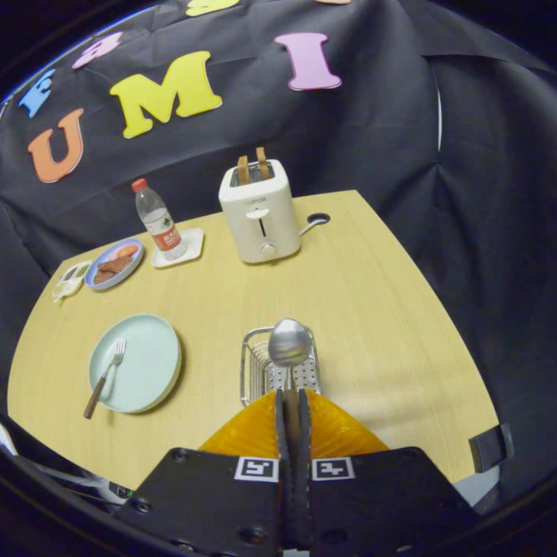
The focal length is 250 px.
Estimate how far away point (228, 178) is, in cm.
46.0
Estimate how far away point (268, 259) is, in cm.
48.5
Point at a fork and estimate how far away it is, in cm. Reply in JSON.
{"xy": [121, 341], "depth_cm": 36.5}
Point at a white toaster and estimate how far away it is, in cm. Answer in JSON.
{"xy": [255, 202], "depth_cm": 38.4}
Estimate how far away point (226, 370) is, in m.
0.321
